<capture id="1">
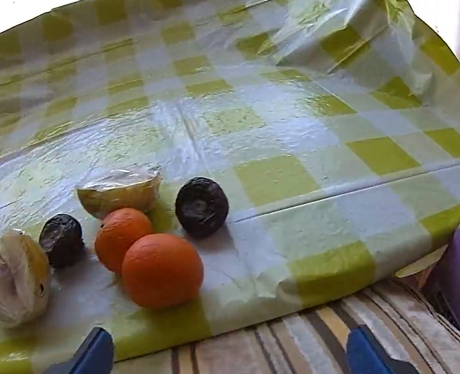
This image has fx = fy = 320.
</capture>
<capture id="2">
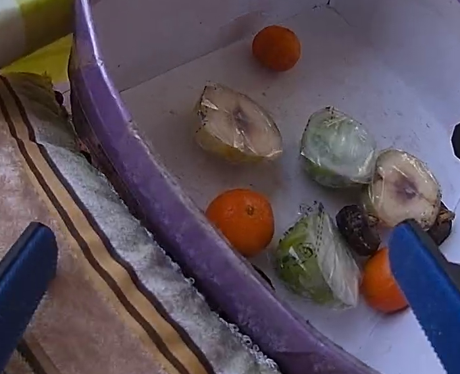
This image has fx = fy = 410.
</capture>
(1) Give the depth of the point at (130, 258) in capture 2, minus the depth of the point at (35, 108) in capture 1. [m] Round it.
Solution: -0.35
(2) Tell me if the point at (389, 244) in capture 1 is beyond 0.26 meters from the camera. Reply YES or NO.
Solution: NO.
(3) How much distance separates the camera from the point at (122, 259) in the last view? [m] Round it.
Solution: 0.14
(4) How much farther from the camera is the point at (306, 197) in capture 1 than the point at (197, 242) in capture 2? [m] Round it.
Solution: 0.11
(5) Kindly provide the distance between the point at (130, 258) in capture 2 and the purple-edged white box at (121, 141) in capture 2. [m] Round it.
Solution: 0.04
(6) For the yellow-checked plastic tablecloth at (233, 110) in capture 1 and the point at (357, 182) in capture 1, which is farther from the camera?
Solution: yellow-checked plastic tablecloth at (233, 110) in capture 1
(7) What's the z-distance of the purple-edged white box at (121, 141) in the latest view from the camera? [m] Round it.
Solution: 0.14
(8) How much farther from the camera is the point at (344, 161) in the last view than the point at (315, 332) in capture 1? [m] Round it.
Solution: 0.11
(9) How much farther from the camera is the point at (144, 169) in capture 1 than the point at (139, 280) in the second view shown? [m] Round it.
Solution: 0.10
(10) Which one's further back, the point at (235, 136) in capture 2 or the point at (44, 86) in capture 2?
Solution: point at (235, 136) in capture 2
